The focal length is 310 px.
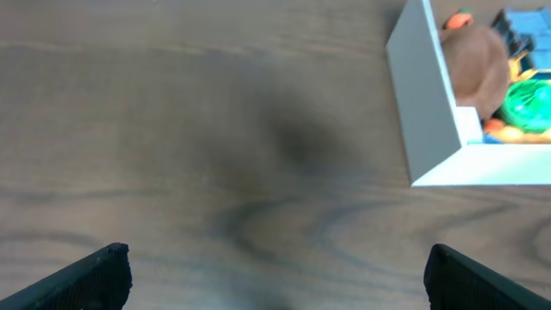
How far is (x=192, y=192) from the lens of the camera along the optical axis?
0.32 meters

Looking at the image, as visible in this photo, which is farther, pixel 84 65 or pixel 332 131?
pixel 84 65

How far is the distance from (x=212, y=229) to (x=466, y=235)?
0.25 m

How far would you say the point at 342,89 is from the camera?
36.8 centimetres

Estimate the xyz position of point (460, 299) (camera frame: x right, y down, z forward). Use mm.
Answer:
(47, 37, 79)

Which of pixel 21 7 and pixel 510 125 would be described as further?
pixel 21 7

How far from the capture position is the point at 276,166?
0.33 meters

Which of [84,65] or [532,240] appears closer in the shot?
[532,240]

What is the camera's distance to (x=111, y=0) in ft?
1.39

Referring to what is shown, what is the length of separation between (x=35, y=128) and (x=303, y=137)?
30.4cm

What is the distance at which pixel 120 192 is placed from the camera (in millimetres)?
320

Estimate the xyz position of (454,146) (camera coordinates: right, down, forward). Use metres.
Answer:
(0.141, -0.006, 0.243)

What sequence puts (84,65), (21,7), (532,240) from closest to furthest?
(532,240) < (84,65) < (21,7)

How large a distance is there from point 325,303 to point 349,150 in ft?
0.51

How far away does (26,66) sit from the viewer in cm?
38.1

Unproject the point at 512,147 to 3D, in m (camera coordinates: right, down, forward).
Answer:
(0.181, -0.005, 0.234)

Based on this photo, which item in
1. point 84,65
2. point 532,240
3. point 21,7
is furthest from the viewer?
point 21,7

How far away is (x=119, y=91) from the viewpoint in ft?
1.20

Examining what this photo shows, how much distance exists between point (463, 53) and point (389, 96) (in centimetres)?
9.5

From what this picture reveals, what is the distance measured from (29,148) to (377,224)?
1.257 ft

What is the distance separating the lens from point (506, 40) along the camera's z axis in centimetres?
32.4

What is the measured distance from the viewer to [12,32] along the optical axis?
15.79 inches

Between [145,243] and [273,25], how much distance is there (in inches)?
12.01
